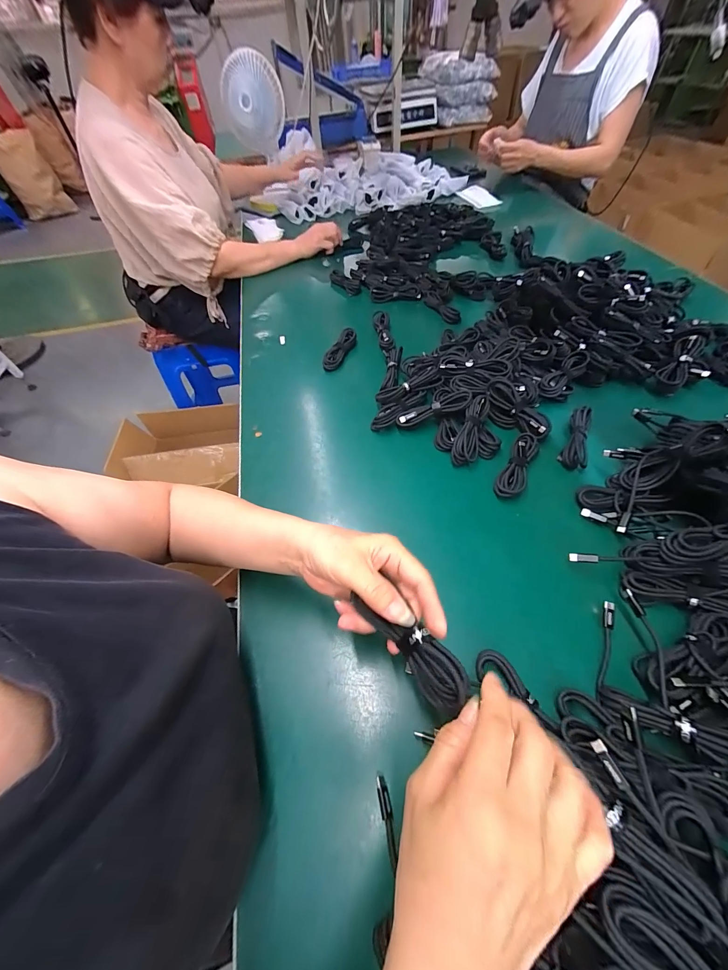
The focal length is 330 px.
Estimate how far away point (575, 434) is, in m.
0.46
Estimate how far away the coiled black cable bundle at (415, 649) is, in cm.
24.6
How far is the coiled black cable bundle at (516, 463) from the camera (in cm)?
45.5
